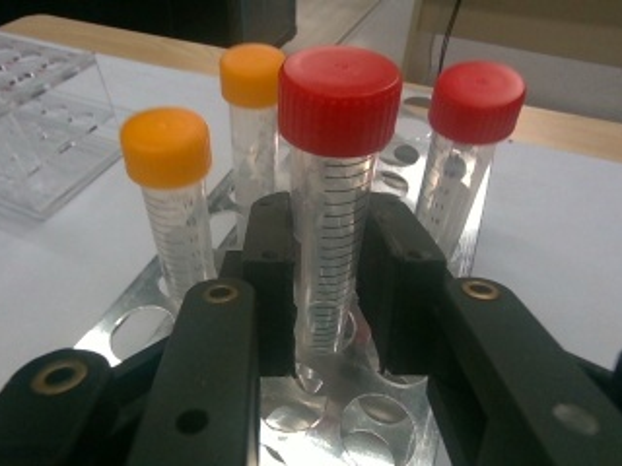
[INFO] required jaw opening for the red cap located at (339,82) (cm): 1.8
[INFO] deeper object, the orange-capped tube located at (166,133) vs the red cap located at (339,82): orange-capped tube
